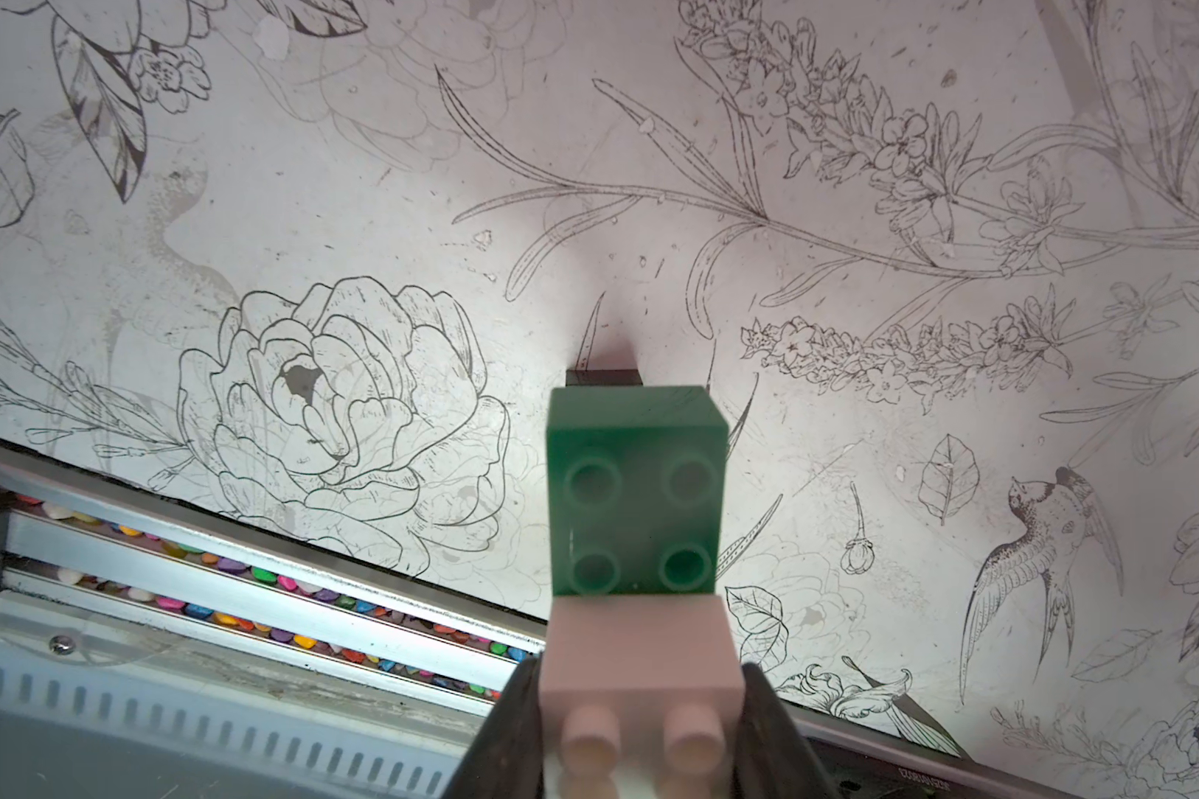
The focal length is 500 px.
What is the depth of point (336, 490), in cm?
22.4
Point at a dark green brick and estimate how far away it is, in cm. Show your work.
Position in the image: (636, 443)
Edges: (548, 490), (722, 490)
Span in the image = 722 - 548 = 174 px
True span: about 3.1 cm
Distance = focal length * true span / span in the image = 500 * 3.1 / 174 = 8.9 cm
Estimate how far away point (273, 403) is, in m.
0.209
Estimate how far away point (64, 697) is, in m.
0.240
